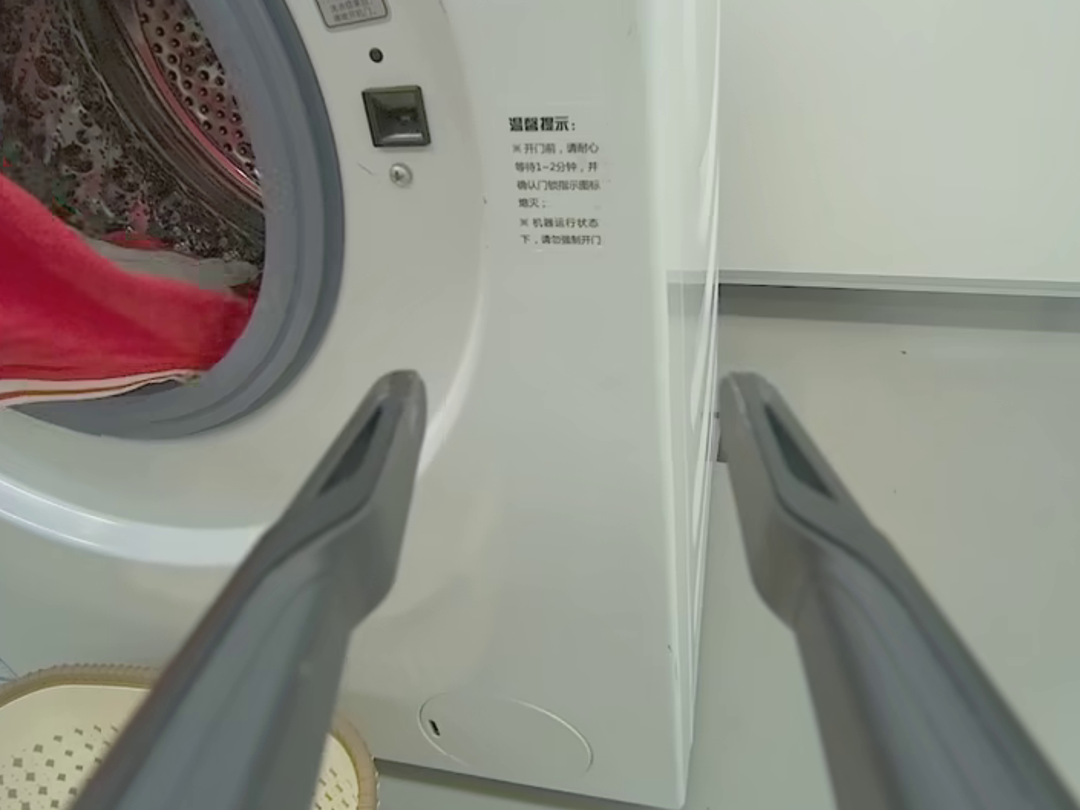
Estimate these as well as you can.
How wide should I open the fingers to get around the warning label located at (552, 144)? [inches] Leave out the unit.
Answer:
1.1
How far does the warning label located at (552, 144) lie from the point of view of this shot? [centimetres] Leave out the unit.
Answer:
22.7
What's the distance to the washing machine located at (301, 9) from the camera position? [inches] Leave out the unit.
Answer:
9.4
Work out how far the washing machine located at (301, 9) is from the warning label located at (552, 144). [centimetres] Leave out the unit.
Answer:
9.3
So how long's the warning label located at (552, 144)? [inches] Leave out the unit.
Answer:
1.7
